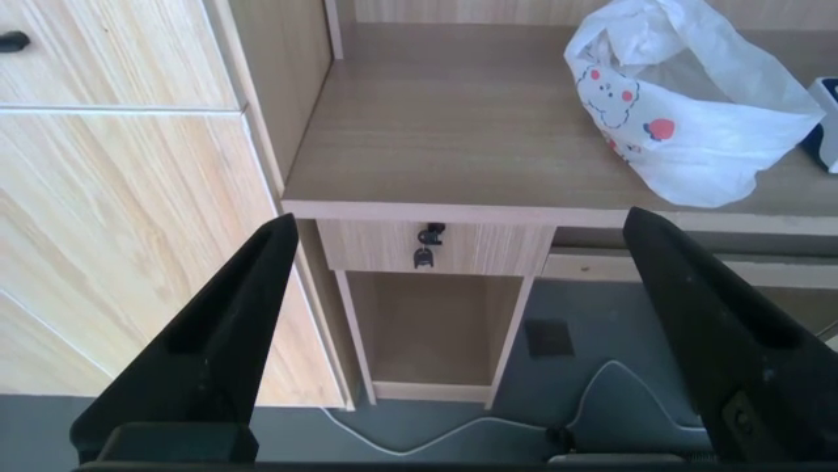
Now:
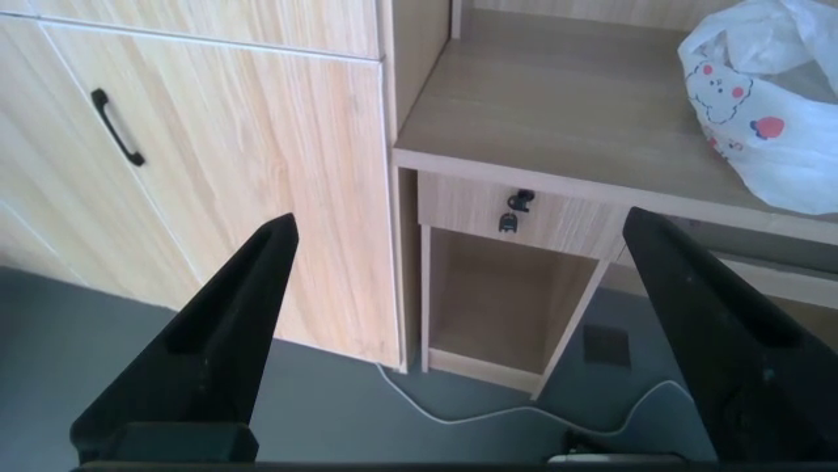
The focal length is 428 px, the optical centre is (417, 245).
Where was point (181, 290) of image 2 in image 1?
[78, 376]
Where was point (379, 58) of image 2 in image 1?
[239, 108]
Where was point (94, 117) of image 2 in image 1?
out of view
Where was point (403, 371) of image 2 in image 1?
[350, 409]
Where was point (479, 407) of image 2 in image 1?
[435, 429]
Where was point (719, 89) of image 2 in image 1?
[609, 94]
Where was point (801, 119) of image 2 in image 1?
[689, 119]
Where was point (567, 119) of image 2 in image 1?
[467, 138]
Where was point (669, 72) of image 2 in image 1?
[561, 72]
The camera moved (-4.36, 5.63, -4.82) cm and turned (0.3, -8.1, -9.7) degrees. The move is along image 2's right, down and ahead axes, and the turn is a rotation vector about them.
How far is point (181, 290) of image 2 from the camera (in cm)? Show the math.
Match in image 1: (78, 376)
Lens distortion: small
Corrected for the turn = (78, 376) rotated by (-0.3, 8.1, 9.7) degrees = (151, 317)
Shift in x = 151 - 181 = -30 px
Pixels from centre = 151 - 417 = -266 px
Depth = (focal length * move right - pixels from centre * move ahead) / shift = (428 * (-4.36) - (-266) * (-4.82)) / (-30) = (-1866.08 - 1282.12) / (-30) = -3148.2 / (-30) = 104.9 cm
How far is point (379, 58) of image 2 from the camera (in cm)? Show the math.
Match in image 1: (239, 108)
Lens distortion: small
Corrected for the turn = (239, 108) rotated by (-0.3, 8.1, 9.7) degrees = (330, 94)
Shift in x = 330 - 379 = -49 px
Pixels from centre = 330 - 417 = -87 px
Depth = (focal length * move right - pixels from centre * move ahead) / shift = (428 * (-4.36) - (-87) * (-4.82)) / (-49) = (-1866.08 - 419.34) / (-49) = -2285.42 / (-49) = 46.6 cm
